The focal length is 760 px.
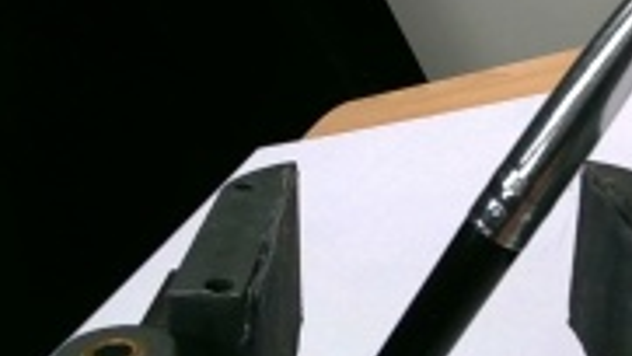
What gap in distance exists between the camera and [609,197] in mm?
91

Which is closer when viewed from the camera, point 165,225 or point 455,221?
point 455,221

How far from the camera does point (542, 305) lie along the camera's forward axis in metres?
0.298

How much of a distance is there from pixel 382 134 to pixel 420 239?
0.535ft

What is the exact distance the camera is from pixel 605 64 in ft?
0.269

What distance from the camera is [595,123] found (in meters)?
0.084

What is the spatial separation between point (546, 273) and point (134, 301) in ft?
1.056

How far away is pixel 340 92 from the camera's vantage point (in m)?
1.619

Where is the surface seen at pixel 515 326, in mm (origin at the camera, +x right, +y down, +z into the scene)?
(80, 60, 298)

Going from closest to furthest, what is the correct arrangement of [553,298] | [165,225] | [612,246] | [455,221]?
[612,246], [553,298], [455,221], [165,225]

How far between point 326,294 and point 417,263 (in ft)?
0.181

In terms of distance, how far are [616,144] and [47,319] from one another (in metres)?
1.195

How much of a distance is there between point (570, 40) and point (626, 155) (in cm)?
135.5

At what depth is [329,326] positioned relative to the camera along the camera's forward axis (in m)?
0.376

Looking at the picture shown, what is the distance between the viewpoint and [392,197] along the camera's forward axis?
455 mm

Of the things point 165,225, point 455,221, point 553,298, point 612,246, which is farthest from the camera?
point 165,225

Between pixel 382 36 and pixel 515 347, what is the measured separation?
1315 millimetres

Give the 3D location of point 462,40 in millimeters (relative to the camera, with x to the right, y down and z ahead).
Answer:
(354, -329, 1790)

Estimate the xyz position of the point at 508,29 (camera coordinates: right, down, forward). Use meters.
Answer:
(0.440, -0.337, 1.693)

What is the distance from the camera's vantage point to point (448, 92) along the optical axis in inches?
23.37

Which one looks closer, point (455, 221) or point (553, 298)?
point (553, 298)

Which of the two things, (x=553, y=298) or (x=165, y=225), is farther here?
(x=165, y=225)

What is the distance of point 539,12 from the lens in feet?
5.303
